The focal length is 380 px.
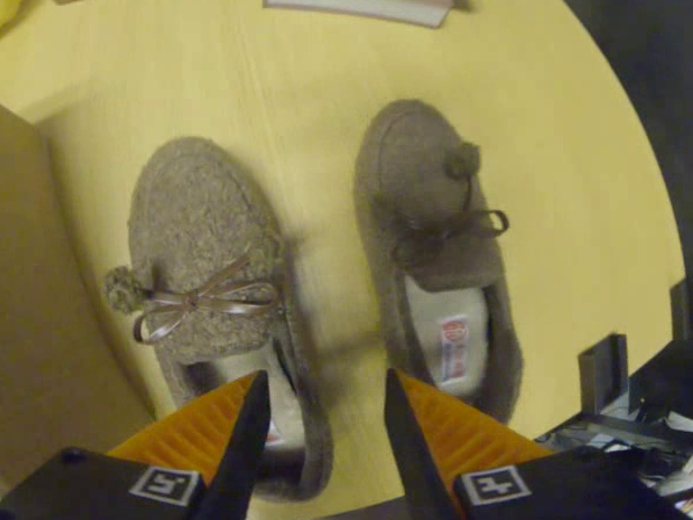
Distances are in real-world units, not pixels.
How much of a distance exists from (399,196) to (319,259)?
8.1 cm

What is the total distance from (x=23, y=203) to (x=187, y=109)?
14.0 centimetres

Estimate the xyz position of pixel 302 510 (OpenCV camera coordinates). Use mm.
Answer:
(-34, 237, 246)

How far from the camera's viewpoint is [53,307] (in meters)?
0.170

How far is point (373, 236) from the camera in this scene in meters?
0.215

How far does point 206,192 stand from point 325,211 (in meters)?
0.090

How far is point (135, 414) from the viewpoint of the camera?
20.5 cm

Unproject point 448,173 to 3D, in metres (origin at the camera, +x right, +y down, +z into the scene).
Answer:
(0.056, -0.053, 0.197)

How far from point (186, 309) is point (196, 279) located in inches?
0.81

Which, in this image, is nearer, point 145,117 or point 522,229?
point 145,117

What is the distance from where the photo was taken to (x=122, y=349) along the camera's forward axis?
22.5 cm

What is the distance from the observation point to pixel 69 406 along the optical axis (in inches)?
5.51

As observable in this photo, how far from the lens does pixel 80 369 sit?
0.170 metres

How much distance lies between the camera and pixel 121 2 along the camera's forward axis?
0.752 feet

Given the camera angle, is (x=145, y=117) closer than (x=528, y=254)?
Yes

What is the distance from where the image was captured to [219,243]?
0.181 metres

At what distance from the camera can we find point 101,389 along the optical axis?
0.596 ft

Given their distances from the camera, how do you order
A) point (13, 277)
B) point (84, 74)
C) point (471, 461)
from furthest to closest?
point (84, 74) → point (13, 277) → point (471, 461)

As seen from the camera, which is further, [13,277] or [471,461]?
[13,277]

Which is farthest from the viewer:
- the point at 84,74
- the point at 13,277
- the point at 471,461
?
the point at 84,74

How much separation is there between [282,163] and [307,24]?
15.0cm

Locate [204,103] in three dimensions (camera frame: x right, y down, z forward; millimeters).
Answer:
(-104, -130, 243)

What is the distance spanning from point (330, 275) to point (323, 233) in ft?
0.106
